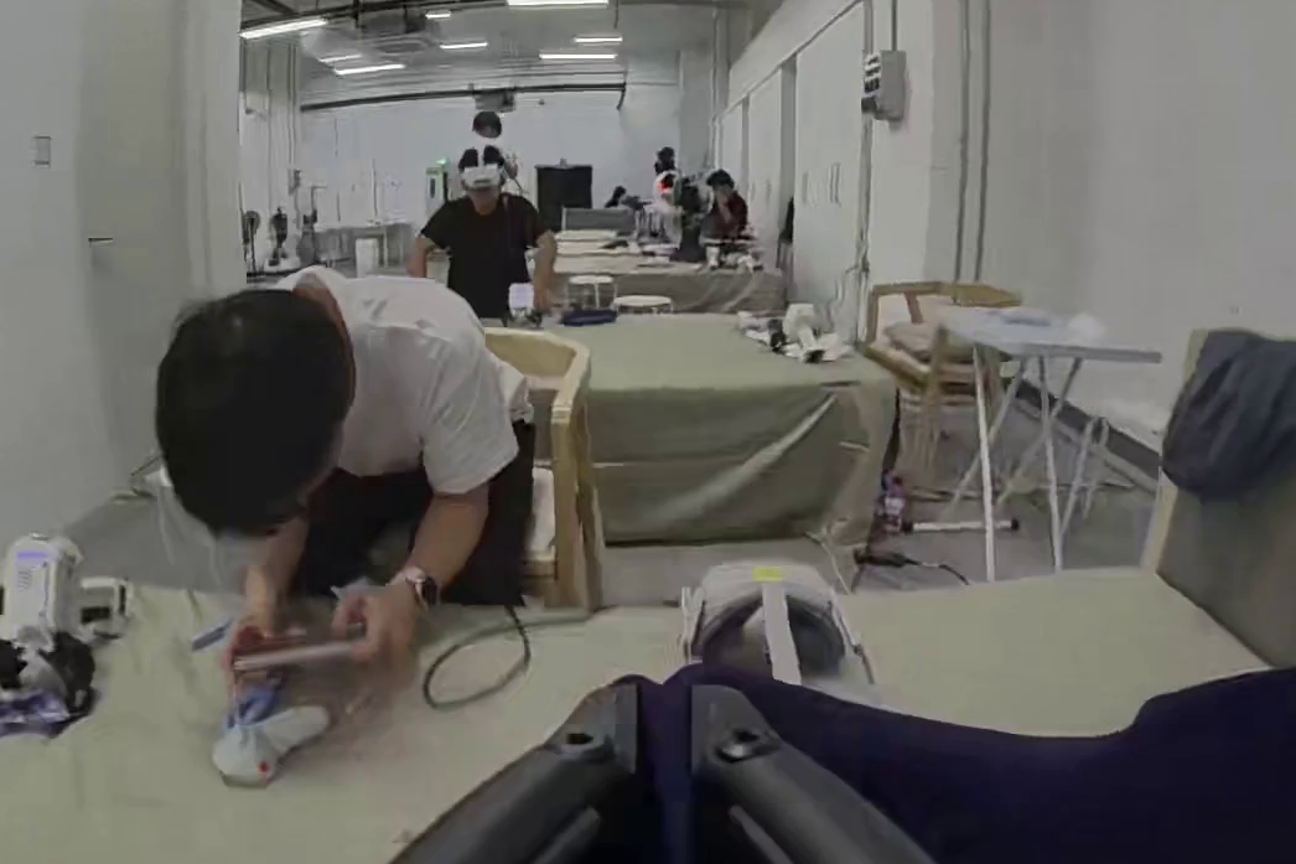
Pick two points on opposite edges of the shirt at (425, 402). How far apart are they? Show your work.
Physical size: about 29.9 cm
Edge pixels: (385, 276), (454, 494)
Size in the image = sqrt((454 - 385)^2 + (494 - 276)^2) = 229 px
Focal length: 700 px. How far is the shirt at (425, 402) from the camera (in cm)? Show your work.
Distance = focal length * physical size / size in the image = 700 * 29.9 / 229 = 91.4 cm
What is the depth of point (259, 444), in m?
0.576
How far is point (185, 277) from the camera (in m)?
2.736
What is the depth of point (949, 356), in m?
2.299
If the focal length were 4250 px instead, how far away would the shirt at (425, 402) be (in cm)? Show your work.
Distance = focal length * physical size / size in the image = 4250 * 29.9 / 229 = 554.9 cm
